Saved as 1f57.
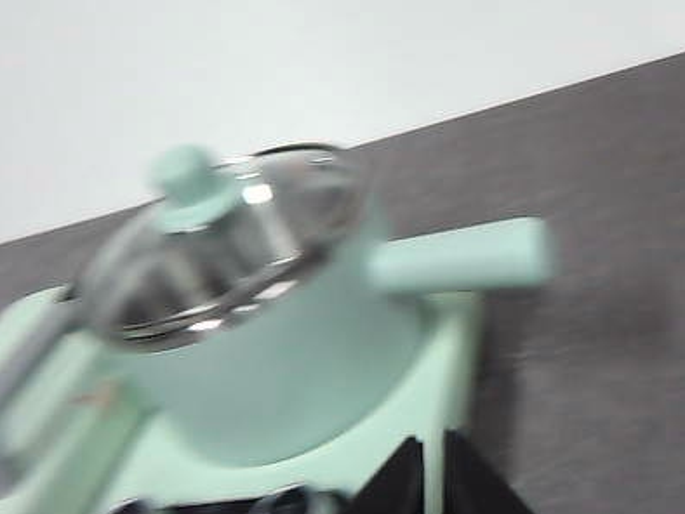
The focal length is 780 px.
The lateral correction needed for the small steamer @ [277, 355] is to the left.
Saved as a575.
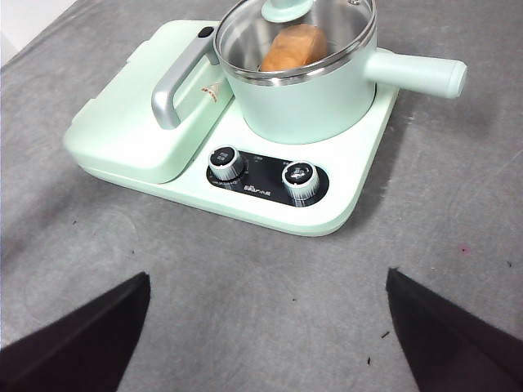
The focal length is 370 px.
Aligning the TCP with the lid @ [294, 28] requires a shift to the right.
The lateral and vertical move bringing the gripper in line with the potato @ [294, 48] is 24 mm right and 75 mm up.
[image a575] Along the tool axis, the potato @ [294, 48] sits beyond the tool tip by 266 mm.
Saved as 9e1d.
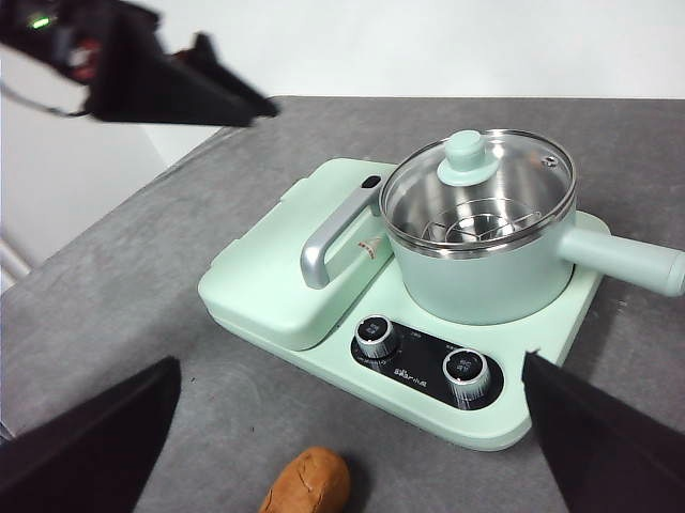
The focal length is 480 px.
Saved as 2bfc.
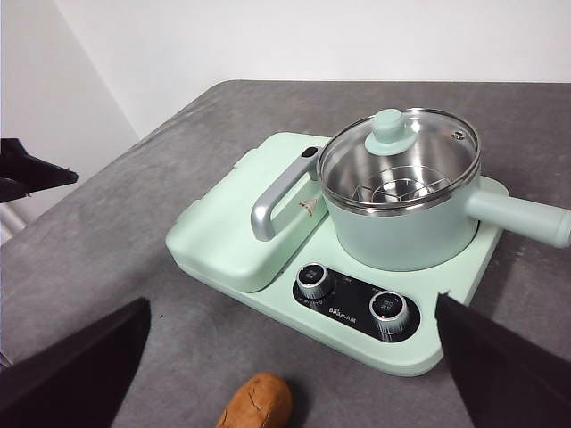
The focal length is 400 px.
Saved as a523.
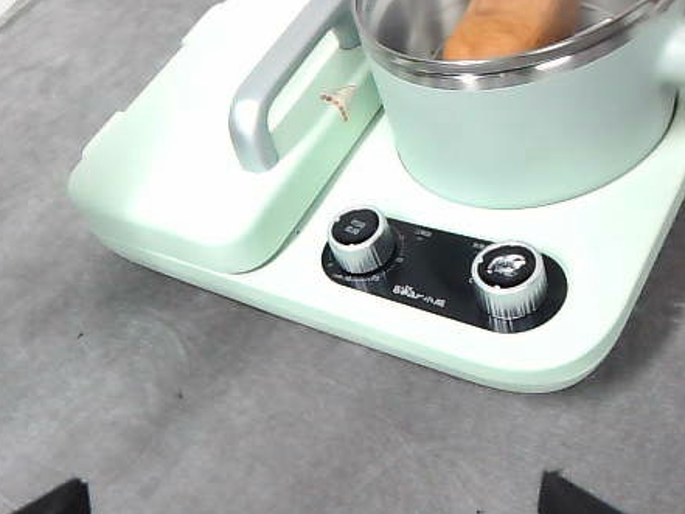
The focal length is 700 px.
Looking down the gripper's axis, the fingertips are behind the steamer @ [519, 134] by 239 mm.
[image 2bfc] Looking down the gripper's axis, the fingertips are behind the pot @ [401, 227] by 231 mm.
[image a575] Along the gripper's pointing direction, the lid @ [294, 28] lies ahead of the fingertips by 290 mm.
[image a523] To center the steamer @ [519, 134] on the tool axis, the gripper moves 97 mm right and 39 mm up.
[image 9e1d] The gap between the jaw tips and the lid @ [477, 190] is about 300 mm.
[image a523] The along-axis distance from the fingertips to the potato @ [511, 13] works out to 258 mm.
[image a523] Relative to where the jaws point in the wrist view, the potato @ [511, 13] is 92 mm up.
